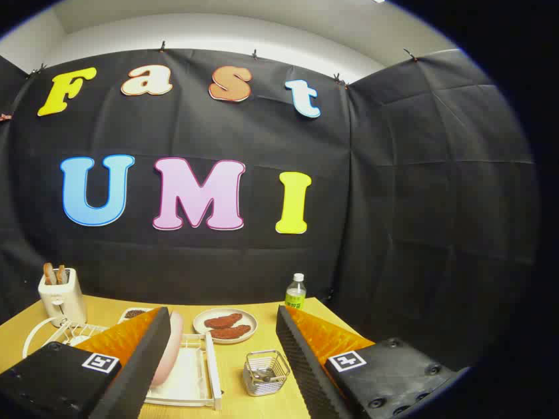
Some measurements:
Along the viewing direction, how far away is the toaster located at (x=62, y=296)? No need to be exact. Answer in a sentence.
The distance between the lens and the toaster located at (x=62, y=296) is 31 cm.

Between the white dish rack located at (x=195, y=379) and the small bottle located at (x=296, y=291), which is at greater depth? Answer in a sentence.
As for the white dish rack located at (x=195, y=379) and the small bottle located at (x=296, y=291), the farther away is the small bottle.

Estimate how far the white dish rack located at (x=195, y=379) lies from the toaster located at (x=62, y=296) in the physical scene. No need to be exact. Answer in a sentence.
The straight-line distance between the toaster located at (x=62, y=296) and the white dish rack located at (x=195, y=379) is 43 cm.

